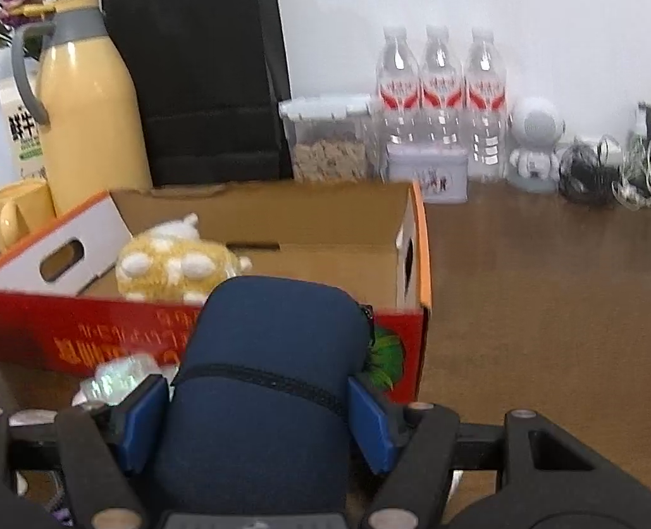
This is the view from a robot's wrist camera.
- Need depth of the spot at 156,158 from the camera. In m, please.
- The camera is 0.648 m from the spot at 156,158.
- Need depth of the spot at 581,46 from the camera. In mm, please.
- Maybe 589 mm.
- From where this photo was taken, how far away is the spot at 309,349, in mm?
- 129 mm.
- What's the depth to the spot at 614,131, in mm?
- Around 635 mm.
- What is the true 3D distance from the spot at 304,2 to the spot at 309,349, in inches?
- roughly 25.5 in
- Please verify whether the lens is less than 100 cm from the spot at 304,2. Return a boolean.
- True
